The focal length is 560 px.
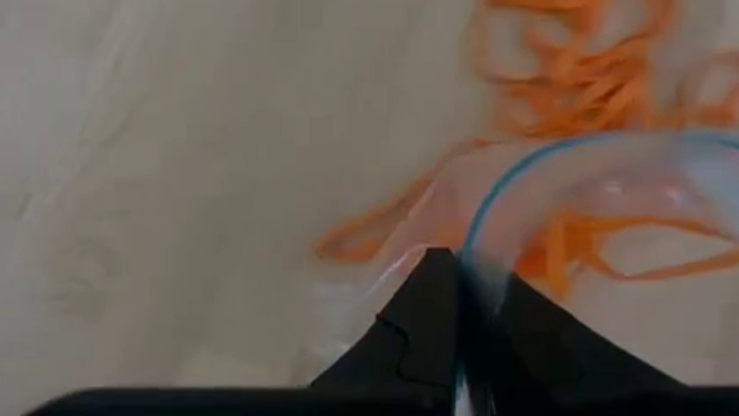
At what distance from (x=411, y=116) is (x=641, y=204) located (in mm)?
111

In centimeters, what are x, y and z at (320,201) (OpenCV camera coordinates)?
(-2.1, -0.3, 24.3)

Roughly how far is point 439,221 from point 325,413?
0.701ft

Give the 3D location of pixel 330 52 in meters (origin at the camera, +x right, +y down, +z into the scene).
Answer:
(-0.017, -0.068, 0.245)

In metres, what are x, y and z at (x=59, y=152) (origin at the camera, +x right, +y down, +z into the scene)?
(-0.131, -0.024, 0.246)

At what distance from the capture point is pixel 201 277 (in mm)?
243

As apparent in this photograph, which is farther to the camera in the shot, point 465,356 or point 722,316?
point 722,316

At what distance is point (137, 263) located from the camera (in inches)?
9.60

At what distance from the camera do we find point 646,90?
0.782 feet

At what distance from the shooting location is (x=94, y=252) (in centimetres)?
24.4

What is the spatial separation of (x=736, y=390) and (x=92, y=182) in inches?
10.00

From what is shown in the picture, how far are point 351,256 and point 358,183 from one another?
31mm

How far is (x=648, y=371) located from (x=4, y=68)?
27.6cm

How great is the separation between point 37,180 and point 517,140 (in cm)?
20.6

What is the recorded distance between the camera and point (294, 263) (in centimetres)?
24.2

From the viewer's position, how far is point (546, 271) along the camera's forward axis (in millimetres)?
241

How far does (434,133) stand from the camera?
24.2 cm

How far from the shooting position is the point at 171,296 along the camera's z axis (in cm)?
24.3

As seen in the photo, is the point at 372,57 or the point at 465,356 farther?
the point at 372,57

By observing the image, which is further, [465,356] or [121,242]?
[121,242]

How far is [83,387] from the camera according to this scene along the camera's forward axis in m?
0.243
